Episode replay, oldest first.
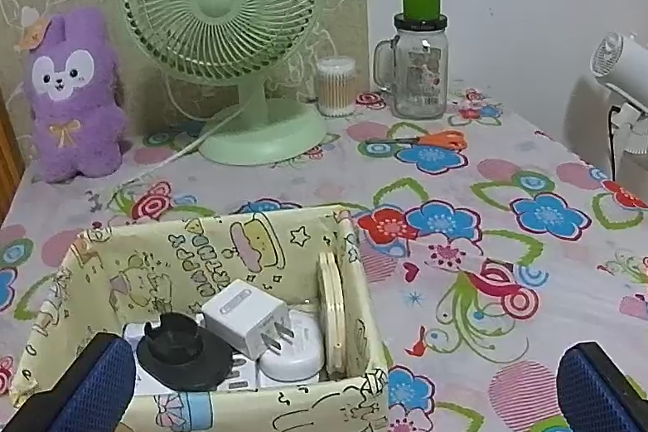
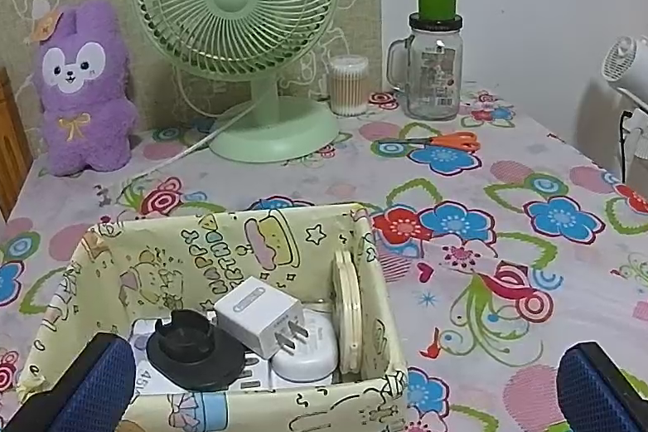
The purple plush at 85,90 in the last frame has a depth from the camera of 56.5 centimeters.
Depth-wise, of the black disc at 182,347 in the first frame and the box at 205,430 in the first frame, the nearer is the box.
